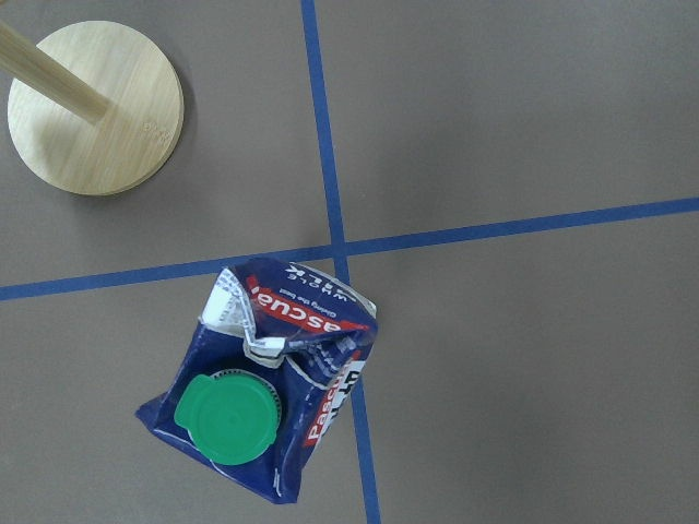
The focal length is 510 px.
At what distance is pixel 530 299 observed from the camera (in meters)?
0.370

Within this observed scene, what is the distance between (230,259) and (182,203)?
55 millimetres

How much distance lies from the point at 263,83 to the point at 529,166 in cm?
20.5

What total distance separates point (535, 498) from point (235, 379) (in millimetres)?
285

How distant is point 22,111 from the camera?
36.5cm

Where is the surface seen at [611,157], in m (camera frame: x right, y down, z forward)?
(0.191, -0.079, 0.371)

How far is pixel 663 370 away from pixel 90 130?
1.470 ft

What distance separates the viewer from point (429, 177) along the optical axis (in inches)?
14.68

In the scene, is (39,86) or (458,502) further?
(458,502)

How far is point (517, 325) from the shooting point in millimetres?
370

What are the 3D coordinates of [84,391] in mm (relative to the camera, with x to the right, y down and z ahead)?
(-195, 93, 372)

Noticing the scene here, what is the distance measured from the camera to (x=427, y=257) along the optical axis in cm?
37.2

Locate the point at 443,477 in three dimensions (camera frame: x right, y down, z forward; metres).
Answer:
(0.068, 0.154, 0.368)

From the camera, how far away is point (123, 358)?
372mm

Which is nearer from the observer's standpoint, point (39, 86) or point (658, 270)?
point (39, 86)

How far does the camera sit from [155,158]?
0.363 m

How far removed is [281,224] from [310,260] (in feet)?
0.112

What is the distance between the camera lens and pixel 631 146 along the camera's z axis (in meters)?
0.371

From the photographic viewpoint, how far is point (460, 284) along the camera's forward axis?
0.371 meters
